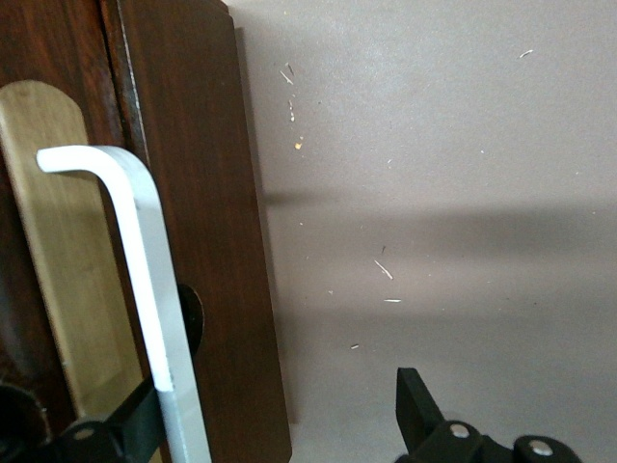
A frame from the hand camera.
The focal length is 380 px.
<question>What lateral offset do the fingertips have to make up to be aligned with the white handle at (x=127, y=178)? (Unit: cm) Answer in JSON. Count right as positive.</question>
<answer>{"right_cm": -4.6}</answer>
